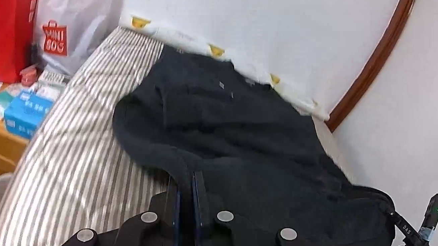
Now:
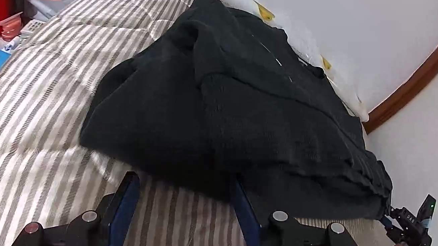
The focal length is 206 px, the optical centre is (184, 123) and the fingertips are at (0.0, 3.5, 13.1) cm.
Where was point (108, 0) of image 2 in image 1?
[108, 58]
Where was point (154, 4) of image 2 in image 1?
[136, 58]
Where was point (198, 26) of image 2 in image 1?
[164, 72]
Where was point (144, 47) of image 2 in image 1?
[134, 89]
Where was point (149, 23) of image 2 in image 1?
[135, 72]
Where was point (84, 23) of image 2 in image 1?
[98, 75]
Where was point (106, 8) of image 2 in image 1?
[109, 64]
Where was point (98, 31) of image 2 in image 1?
[107, 79]
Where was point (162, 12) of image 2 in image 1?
[142, 63]
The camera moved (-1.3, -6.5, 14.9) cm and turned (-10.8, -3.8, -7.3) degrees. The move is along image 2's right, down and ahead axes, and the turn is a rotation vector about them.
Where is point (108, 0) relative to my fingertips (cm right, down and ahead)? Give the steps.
Same point in image 1: (108, 58)
Lens distortion: too large to triangulate
Depth by eye ≈ 20.8 cm
Right of the camera ≈ -9.4 cm
Down from the camera ≈ -15.1 cm
From the fingertips = (right, down, depth) - fingertips = (-9.4, -15.1, 20.8) - (0.0, 3.5, 13.1) = (-9.4, -18.6, 7.7) cm
Would the fingertips close on that exact spot? no
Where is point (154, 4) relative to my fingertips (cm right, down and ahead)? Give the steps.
Same point in image 1: (136, 58)
Lens distortion: too large to triangulate
Depth by eye ≈ 24.7 cm
Right of the camera ≈ -4.1 cm
Down from the camera ≈ -16.4 cm
From the fingertips = (right, down, depth) - fingertips = (-4.1, -16.4, 24.7) - (0.0, 3.5, 13.1) = (-4.1, -19.9, 11.6) cm
Would the fingertips close on that exact spot? no
